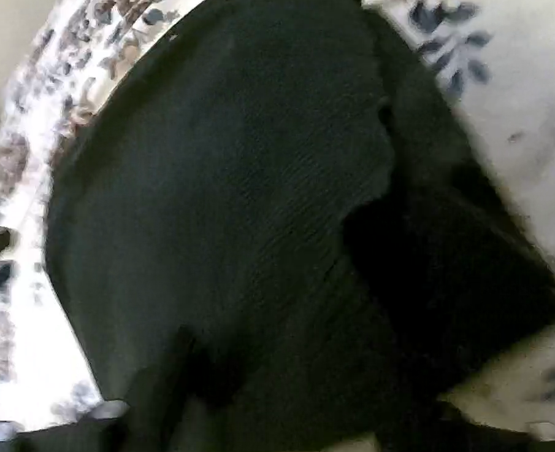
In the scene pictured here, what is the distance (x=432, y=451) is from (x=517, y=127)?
0.468ft

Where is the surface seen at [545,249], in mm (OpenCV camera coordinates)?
(113, 9, 131)

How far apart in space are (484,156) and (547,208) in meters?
0.037

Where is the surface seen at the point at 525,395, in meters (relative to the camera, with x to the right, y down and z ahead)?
(0.103, 0.069, 0.121)

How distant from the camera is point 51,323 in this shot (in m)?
0.354

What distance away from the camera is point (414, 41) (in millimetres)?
178

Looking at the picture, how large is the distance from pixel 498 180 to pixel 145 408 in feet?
0.514

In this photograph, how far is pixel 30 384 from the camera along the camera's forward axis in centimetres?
38.2

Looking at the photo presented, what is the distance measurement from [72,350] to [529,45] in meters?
0.426

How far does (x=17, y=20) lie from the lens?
0.906m

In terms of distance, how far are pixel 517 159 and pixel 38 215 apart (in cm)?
49.4

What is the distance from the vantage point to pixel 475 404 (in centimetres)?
13.1

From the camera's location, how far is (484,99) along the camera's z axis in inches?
6.02

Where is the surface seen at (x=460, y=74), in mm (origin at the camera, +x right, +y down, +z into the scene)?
(90, -75, 161)

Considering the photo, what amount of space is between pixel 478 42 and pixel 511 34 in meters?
0.019

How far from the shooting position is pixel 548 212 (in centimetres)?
13.4

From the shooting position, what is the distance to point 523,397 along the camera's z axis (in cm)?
12.1

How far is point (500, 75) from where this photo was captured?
0.484ft
